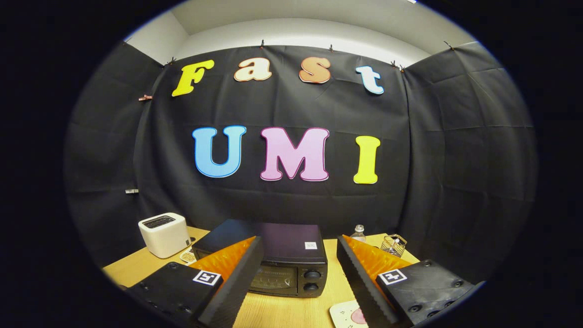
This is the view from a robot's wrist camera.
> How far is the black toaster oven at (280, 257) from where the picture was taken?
302 millimeters
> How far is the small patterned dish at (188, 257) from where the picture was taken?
436 millimeters
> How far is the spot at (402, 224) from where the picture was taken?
883 millimeters
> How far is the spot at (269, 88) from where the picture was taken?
860 millimeters
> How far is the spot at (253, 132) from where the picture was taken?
850 millimeters
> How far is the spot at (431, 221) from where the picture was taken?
681 millimeters
